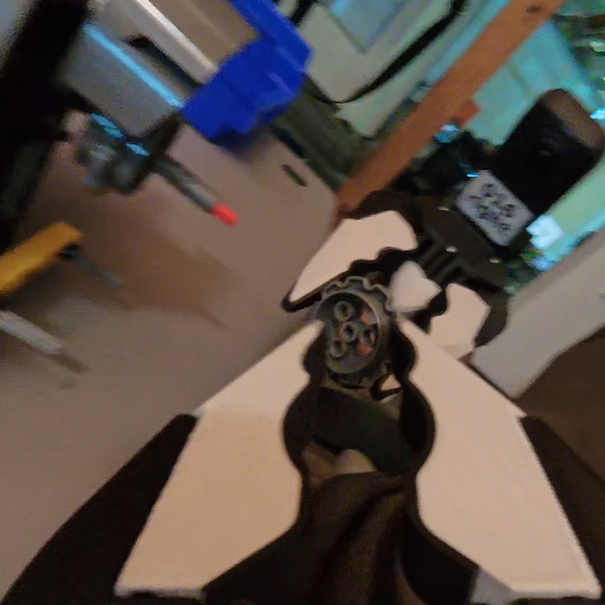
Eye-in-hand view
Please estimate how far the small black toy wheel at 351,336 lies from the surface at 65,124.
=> 107 mm
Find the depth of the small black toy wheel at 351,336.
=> 163 mm
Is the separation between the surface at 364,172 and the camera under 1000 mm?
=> No
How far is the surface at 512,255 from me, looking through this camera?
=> 270 mm
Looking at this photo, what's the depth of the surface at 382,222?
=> 232 mm
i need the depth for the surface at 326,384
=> 489 mm
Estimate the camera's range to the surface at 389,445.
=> 442 mm
